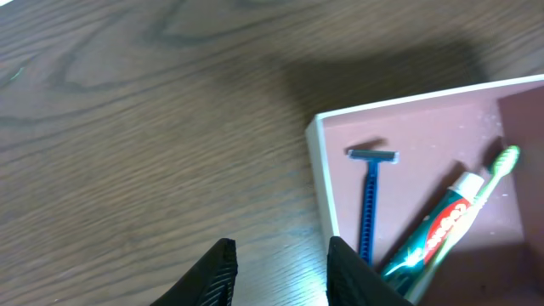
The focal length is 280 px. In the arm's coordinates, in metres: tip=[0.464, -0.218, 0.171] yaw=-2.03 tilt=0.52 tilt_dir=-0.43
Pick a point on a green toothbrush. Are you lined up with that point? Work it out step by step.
Green toothbrush: at (507, 160)
Spot straight below the gripper: (276, 199)
Gap right in the picture ≈ 0.210 m
Gap up in the picture ≈ 0.039 m
Picture right, in the arm's axes = (cos(yaw), sin(yaw)) = (cos(-2.03), sin(-2.03)) = (-0.443, -0.896)
Picture up, in the arm's axes = (-sin(yaw), cos(yaw)) = (0.896, -0.443)
Move = gap right * picture right + gap up * picture up = 0.210 * (-0.443, -0.896) + 0.039 * (0.896, -0.443) = (-0.058, -0.205) m
New position = tip + move = (0.464, -0.218) + (-0.058, -0.205) = (0.406, -0.423) m
Length of the move = sqrt((-0.058)^2 + (-0.205)^2) = 0.213 m
Lined up (within 0.02 m)? 0.213 >= 0.02, so no
